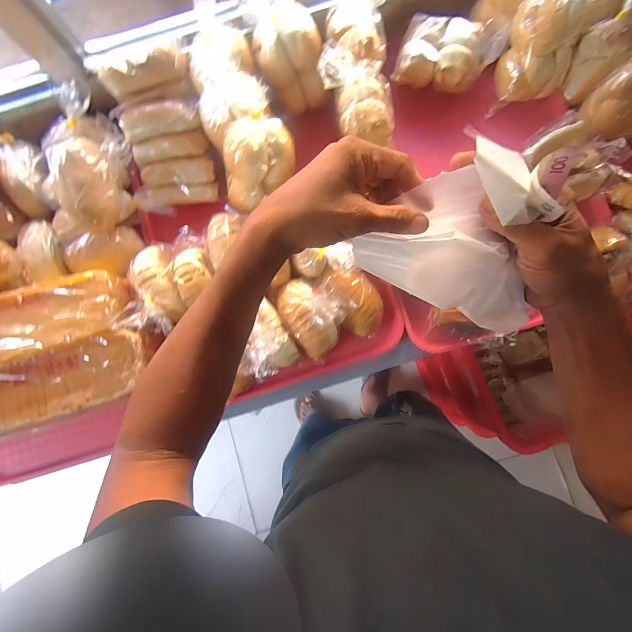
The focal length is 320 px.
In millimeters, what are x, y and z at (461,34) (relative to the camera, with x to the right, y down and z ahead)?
(256, -496, 570)

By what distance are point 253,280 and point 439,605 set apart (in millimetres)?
230

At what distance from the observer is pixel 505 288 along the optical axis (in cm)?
28.4

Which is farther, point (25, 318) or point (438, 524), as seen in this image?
point (25, 318)

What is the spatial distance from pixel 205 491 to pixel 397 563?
127.4 centimetres

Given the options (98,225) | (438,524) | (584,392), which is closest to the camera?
(438,524)

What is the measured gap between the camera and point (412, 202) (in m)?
0.265

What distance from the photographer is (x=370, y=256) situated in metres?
0.287

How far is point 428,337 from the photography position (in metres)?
0.581

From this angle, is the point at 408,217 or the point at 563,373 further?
the point at 563,373

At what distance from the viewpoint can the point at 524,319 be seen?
30.0 cm

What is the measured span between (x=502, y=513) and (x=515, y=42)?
0.731 m

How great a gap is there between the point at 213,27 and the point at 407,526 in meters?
0.702

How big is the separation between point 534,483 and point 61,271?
3.164 feet

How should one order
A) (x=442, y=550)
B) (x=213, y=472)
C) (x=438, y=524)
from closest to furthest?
(x=442, y=550) < (x=438, y=524) < (x=213, y=472)

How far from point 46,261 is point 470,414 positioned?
1054 millimetres

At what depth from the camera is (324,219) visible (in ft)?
0.772

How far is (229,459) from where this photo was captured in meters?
1.289

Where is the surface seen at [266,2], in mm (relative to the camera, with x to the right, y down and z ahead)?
(-75, -477, 494)

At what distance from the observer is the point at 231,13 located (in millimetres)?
496

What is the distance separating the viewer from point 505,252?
0.256 metres

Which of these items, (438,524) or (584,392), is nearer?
(438,524)

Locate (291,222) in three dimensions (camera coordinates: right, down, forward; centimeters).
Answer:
(-1.8, -6.7, 23.3)
